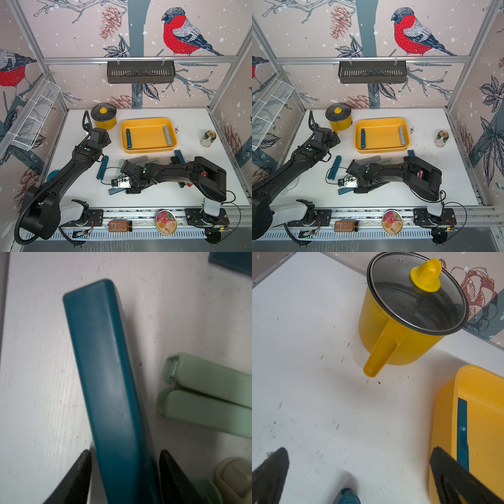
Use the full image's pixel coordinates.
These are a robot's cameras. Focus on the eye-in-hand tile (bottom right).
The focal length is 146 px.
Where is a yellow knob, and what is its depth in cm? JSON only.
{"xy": [425, 275], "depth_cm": 20.3}
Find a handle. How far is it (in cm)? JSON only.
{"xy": [378, 356], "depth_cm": 22.0}
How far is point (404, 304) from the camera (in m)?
0.201
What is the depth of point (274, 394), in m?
0.238
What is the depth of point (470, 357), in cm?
36.7
